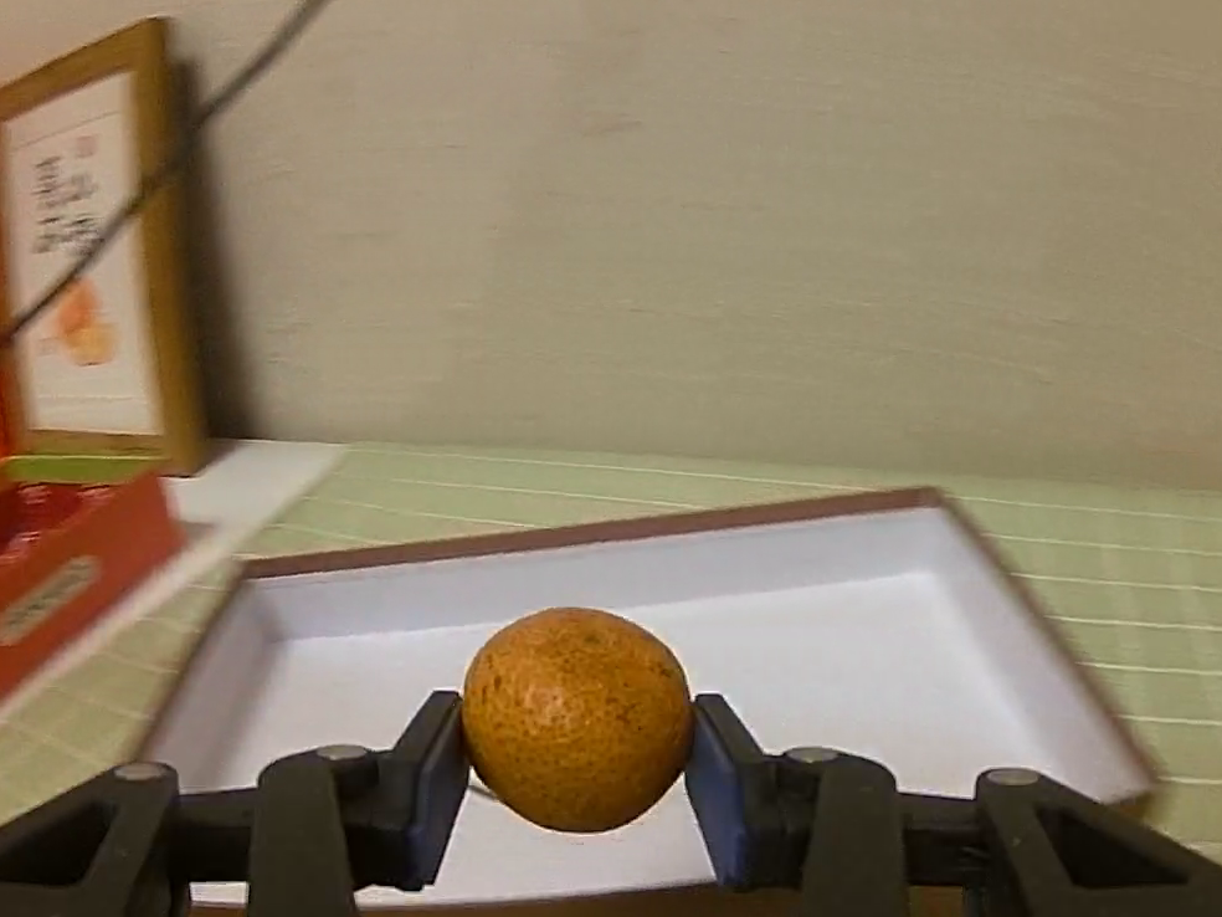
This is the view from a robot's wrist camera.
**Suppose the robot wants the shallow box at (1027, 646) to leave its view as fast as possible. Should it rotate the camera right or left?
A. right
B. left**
B.

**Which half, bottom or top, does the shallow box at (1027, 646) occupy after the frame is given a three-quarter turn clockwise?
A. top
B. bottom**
A.

